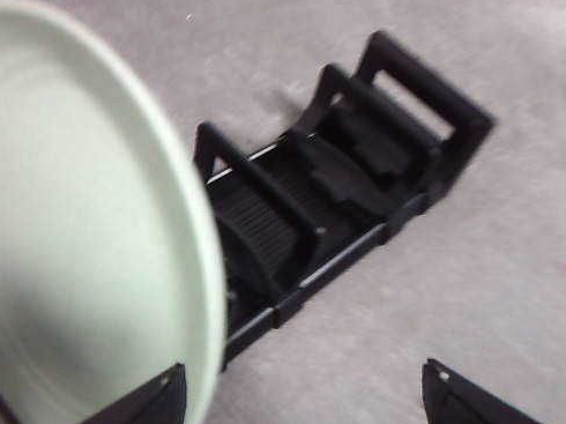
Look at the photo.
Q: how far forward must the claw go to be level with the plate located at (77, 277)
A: About 10.6 centimeters
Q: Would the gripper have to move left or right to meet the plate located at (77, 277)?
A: Left
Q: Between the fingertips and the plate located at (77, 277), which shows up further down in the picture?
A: The fingertips
